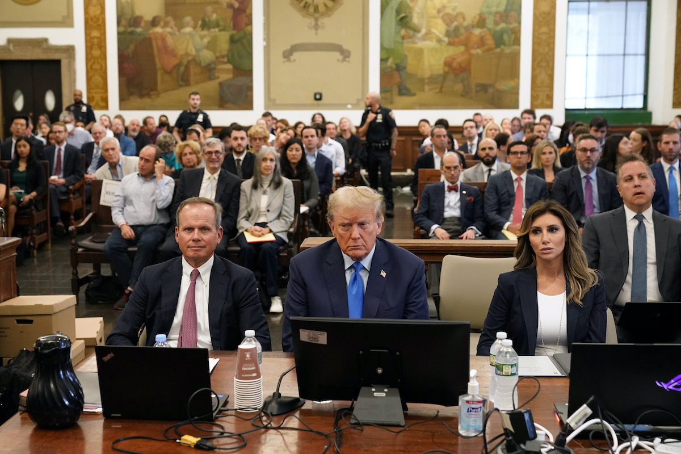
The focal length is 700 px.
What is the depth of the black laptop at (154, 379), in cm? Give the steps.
Endpoints: (98, 383), (210, 383)
True size ≈ 33.6 cm
Apparent size = 210 - 98 = 112 px
Distance from the camera = focal length · true size / apparent size = 700 · 33.6 / 112 = 210.0 cm
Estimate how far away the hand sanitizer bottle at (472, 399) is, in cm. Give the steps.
Endpoints: (473, 369), (471, 436)
True size ≈ 19.2 cm
Apparent size = √((473 - 471)² + (436 - 369)²) = 67 px
Distance from the camera = focal length · true size / apparent size = 700 · 19.2 / 67 = 200.6 cm
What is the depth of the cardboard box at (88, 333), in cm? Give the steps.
Endpoints: (90, 317), (90, 346)
True size ≈ 18.1 cm
Apparent size = 346 - 317 = 29 px
Distance from the camera = focal length · true size / apparent size = 700 · 18.1 / 29 = 436.9 cm
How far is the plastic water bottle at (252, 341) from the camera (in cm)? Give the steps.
Endpoints: (245, 330), (261, 368)
True size ≈ 13.5 cm
Apparent size = √((261 - 245)² + (368 - 330)²) = 41 px
Distance from the camera = focal length · true size / apparent size = 700 · 13.5 / 41 = 230.5 cm
